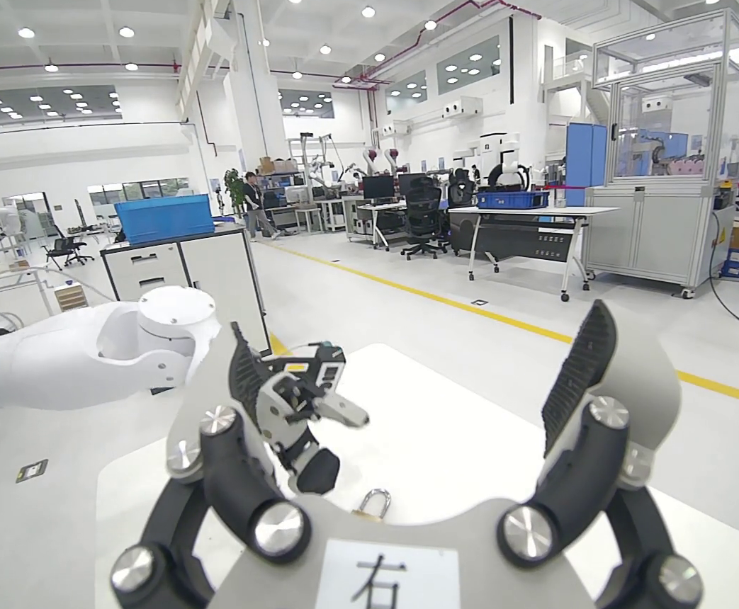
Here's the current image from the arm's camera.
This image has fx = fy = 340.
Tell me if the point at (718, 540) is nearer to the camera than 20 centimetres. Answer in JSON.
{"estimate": false}

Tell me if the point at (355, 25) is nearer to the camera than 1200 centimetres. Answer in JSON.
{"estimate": true}

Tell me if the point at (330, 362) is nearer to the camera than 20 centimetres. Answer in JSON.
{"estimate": false}

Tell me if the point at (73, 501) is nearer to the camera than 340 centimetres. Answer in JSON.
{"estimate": true}

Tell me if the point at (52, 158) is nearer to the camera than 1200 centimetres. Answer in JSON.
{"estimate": true}

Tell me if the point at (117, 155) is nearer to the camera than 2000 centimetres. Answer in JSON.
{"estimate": true}

